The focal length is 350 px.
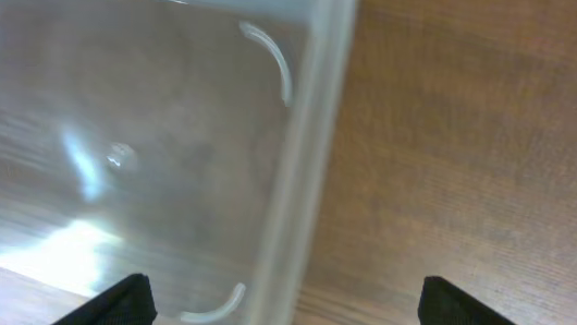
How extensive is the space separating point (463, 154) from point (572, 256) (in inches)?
2.50

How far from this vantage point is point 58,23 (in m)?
0.17

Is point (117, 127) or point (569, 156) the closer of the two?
point (569, 156)

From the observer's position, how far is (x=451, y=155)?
15.4 centimetres

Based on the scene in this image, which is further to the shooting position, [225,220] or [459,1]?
[225,220]

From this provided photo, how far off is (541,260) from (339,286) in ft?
0.29

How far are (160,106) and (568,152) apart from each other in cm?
18.1

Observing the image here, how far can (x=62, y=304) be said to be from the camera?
0.19 m

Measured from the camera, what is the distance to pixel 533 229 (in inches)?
6.01

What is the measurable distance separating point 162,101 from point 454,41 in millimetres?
134

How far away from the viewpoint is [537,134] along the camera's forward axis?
0.486 feet

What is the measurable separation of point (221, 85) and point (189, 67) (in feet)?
0.06

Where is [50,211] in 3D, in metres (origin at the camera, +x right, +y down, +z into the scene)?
(-0.127, 0.026, 0.185)

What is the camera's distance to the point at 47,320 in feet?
0.64

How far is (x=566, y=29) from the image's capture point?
142mm

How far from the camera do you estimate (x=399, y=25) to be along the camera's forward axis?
0.495ft

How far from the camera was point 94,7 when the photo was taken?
16.9cm

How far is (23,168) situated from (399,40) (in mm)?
200

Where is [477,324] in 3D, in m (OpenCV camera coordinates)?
(0.036, 0.031, 0.068)

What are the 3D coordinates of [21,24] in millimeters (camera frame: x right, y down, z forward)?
(-136, -70, 175)

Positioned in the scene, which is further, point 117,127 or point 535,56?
point 117,127
